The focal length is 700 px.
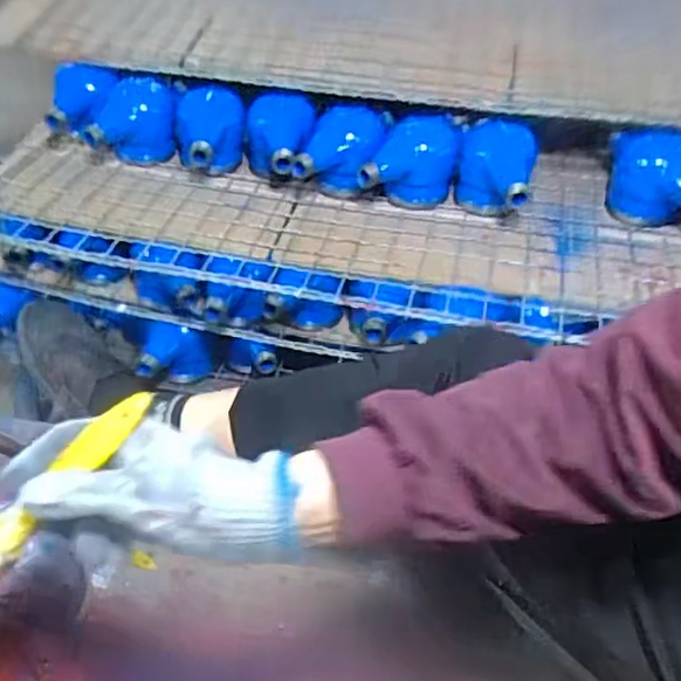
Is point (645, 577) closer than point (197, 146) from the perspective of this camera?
Yes

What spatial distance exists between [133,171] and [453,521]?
65.2cm

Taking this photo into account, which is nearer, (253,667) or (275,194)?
(253,667)

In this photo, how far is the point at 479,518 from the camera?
0.364m

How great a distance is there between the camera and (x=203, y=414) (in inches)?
26.79

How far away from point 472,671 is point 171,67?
755 millimetres

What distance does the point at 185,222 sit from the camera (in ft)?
2.539

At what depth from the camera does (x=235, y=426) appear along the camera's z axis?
662 millimetres

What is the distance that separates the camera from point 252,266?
724mm

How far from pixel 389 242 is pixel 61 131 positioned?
0.413 meters

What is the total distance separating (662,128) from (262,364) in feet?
1.579

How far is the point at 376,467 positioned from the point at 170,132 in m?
0.618

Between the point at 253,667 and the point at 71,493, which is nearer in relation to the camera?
the point at 71,493

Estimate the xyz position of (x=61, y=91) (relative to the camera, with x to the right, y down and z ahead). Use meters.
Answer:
(-0.334, -0.293, 0.846)

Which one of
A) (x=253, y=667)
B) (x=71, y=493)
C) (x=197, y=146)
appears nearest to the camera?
(x=71, y=493)

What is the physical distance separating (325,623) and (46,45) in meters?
0.757

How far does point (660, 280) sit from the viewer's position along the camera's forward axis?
0.735 metres

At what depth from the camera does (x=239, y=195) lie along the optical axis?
2.749 ft

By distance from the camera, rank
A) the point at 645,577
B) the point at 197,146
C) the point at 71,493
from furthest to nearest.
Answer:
the point at 197,146, the point at 645,577, the point at 71,493

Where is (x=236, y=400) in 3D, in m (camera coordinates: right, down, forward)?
(-0.102, 0.059, 0.673)

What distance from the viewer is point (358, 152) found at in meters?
0.812

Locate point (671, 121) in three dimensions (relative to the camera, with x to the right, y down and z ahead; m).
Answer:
(0.330, -0.216, 0.794)

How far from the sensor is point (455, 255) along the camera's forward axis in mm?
753
